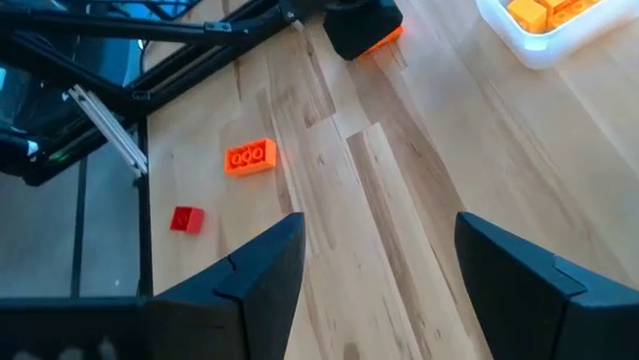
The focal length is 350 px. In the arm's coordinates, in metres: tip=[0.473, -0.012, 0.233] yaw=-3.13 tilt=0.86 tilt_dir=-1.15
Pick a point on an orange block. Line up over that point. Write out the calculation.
Orange block: pixel (250, 158)
Spot straight below the gripper: (478, 286)
Gap right in the image ≈ -0.242 m
Gap up in the image ≈ 0.155 m
Image right, in the arm's axes = (cos(yaw), sin(yaw)) = (cos(-3.13), sin(-3.13)) = (-1.000, -0.012)
Image up, in the arm's axes = (-sin(yaw), cos(yaw)) = (0.012, -1.000)
Move = gap right × image right + gap up × image up = -0.242 × (-1.000, -0.012) + 0.155 × (0.012, -1.000) = (0.244, -0.152) m
Target = tip + move = (0.473, -0.012) + (0.244, -0.152) = (0.717, -0.164) m
Length of the move = √(0.244² + (-0.152)²) = 0.287 m
Lined up already (within 0.02 m)? 0.287 ≥ 0.02, so no
